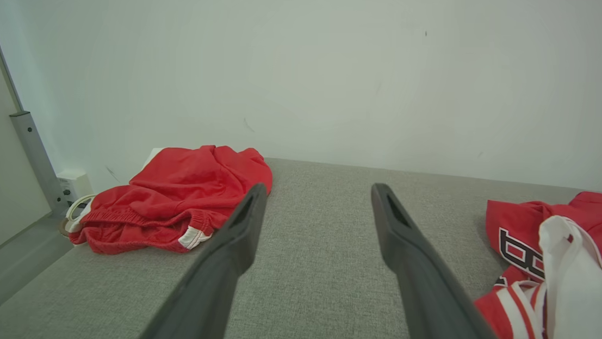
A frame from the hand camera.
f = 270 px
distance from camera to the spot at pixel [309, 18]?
Its depth is about 0.577 meters.
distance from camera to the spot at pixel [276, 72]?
Its depth is about 0.630 meters.
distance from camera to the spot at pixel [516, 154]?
Its depth is about 0.582 meters.
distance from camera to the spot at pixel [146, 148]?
Its depth is about 0.760 meters.
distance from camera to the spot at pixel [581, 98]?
Its depth is about 0.514 meters.
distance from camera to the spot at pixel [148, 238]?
Its depth is about 0.293 meters.
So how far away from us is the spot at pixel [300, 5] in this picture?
I'd estimate 0.571 meters.
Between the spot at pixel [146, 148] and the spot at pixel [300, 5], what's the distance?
0.556 meters
